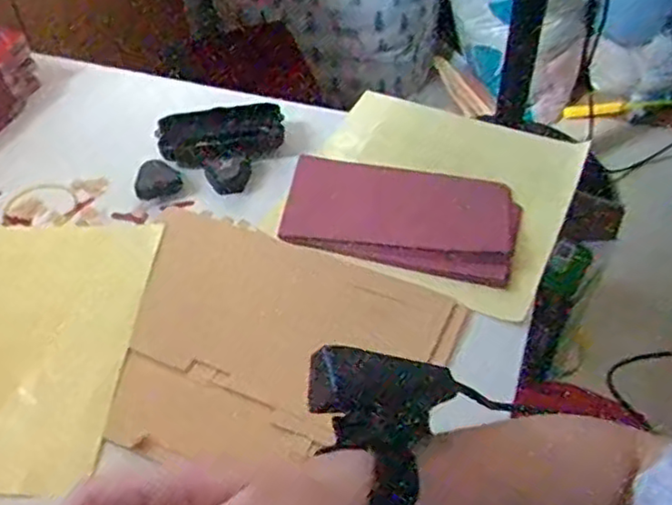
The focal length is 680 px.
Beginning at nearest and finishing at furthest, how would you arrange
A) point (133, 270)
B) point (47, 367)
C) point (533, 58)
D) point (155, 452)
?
point (155, 452) < point (47, 367) < point (133, 270) < point (533, 58)

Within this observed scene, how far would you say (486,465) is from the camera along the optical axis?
1.287 feet

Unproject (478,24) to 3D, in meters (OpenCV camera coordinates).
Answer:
(0.297, -0.476, 1.419)

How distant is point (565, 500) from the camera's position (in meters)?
0.380

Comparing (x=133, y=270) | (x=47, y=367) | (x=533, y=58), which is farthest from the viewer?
(x=533, y=58)

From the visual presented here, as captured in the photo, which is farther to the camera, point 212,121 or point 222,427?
point 212,121

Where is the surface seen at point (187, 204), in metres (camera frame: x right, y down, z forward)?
(-0.127, -0.041, 0.581)

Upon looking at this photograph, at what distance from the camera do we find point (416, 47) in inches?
58.32

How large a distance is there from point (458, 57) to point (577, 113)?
28.9cm

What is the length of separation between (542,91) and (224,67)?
0.730m

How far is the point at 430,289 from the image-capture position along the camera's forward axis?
506 mm

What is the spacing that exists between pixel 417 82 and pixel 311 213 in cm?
106.2

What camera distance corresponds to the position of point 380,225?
0.546 metres

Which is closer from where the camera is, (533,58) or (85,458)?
(85,458)

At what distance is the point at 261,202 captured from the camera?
0.572 metres

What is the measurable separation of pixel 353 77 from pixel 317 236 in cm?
108.5

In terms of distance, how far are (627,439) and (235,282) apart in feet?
0.932

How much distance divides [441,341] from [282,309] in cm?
11.6

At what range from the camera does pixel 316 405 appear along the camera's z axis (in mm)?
342

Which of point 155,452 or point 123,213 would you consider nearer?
point 155,452

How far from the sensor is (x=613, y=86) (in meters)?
1.462

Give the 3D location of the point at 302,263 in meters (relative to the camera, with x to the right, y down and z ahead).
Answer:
(-0.025, 0.009, 0.520)

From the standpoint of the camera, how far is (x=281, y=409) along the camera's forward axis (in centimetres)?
43.9
